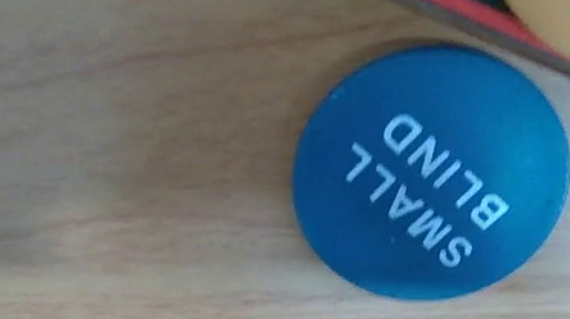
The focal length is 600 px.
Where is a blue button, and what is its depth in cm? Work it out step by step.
Position in the image: (433, 168)
Edges: (294, 172), (569, 172)
Apparent size = 569 − 294 = 275 px
Actual size ≈ 4.7 cm
Depth = focal length × actual size ÷ apparent size = 600 × 4.7 ÷ 275 = 10.3 cm
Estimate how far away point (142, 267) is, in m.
0.122
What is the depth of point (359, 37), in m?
0.100
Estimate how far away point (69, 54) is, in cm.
10.5
